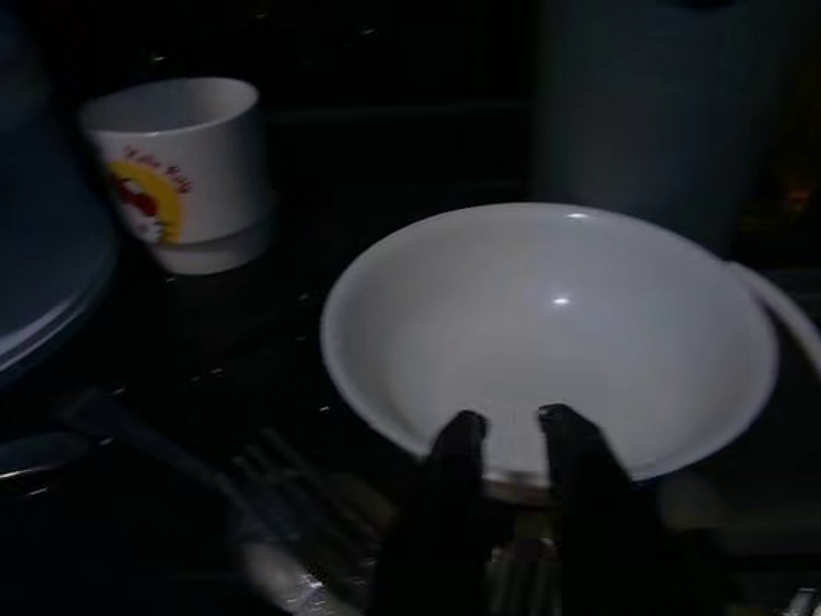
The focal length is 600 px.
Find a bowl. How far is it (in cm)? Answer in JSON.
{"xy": [495, 310], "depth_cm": 26.4}
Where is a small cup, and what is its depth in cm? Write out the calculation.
Location: (180, 139)
Edges: (113, 187), (265, 165)
Apparent span = sqrt((265 - 113)**2 + (187 - 165)**2) = 154 px
True span ~ 7.6 cm
Distance from the camera = focal length * true span / apparent span = 600 * 7.6 / 154 = 29.6 cm
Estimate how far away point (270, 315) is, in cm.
30.5
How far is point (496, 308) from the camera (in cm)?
26.5
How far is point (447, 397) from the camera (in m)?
0.232
